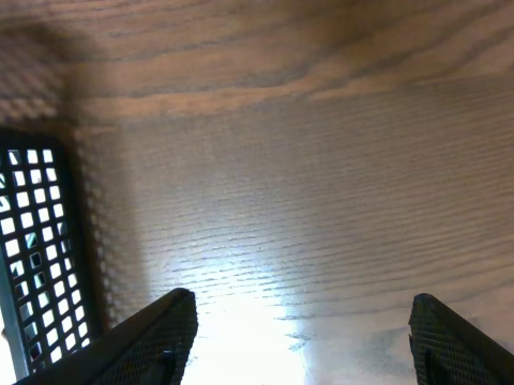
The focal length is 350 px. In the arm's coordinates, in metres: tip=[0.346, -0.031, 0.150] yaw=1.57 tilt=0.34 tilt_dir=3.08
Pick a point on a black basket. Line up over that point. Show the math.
Black basket: pixel (17, 182)
Going straight down, the gripper lands at: (297, 218)
Gap right in the picture ≈ -0.160 m
Gap up in the picture ≈ 0.029 m
Picture right, in the arm's axes = (cos(yaw), sin(yaw)) = (cos(1.57), sin(1.57)) = (0.001, 1.000)
Picture up, in the arm's axes = (-sin(yaw), cos(yaw)) = (-1.000, 0.001)
Move = gap right × picture right + gap up × picture up = -0.160 × (0.001, 1.000) + 0.029 × (-1.000, 0.001) = (-0.029, -0.160) m
Goal = tip + move = (0.346, -0.031) + (-0.029, -0.160) = (0.317, -0.191) m
Length of the move = √((-0.029)² + (-0.160)²) = 0.163 m
Lined up to begin with (within 0.02 m)? 0.163 ≥ 0.02, so no
